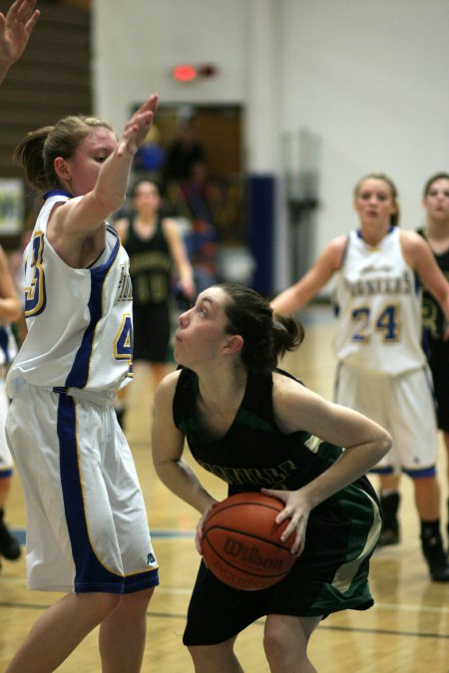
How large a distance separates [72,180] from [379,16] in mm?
23498

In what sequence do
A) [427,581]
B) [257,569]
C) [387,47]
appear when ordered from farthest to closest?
[387,47] → [427,581] → [257,569]

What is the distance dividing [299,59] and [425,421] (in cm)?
2112

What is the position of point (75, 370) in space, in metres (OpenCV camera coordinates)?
(-0.42, 0.10, 5.32)

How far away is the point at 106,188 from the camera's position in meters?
4.82

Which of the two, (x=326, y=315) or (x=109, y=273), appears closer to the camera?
(x=109, y=273)

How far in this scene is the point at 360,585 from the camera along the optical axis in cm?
536

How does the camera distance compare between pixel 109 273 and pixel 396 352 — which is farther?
pixel 396 352

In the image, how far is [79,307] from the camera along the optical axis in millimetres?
5258

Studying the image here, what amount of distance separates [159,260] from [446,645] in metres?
8.20

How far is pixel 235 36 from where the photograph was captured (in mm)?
30097

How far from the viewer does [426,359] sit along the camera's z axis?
934 cm

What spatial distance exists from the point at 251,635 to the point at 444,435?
264 cm

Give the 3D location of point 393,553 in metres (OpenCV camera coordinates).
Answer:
(0.86, 1.11, 9.66)

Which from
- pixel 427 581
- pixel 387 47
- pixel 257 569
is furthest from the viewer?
pixel 387 47

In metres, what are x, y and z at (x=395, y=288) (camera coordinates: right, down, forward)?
(0.83, -0.23, 9.20)

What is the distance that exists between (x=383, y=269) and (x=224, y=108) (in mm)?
21656

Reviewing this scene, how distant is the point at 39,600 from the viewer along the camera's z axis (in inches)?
328

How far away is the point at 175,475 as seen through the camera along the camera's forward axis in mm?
5464

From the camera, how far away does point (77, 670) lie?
6.83m

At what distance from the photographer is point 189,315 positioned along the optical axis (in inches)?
206

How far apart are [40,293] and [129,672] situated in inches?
46.6

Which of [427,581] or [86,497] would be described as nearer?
[86,497]
